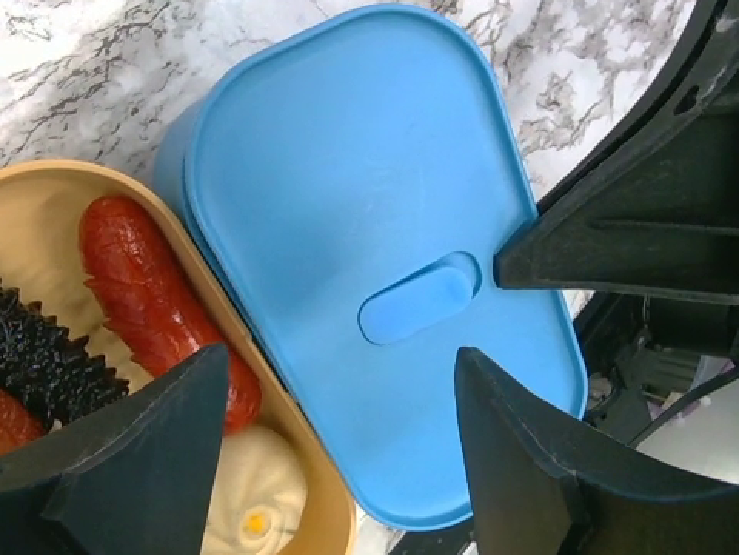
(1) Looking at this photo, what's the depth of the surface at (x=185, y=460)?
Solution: 11.0cm.
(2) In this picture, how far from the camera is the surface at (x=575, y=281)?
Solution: 20.7cm.
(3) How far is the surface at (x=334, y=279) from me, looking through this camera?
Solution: 19.8cm.
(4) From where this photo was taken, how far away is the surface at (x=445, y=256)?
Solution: 20.7cm.
